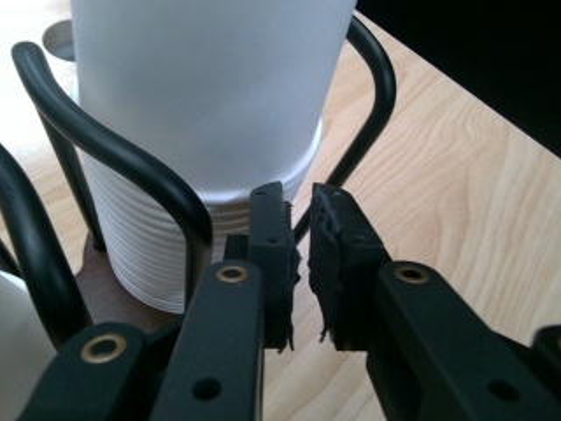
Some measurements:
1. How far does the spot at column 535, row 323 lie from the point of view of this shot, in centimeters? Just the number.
23.6
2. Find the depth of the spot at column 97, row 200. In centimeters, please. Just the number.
12.8
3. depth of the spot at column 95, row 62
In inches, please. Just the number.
3.2
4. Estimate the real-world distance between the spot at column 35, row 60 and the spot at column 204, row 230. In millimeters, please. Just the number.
54
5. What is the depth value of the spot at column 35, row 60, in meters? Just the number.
0.079
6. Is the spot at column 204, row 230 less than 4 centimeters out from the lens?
no
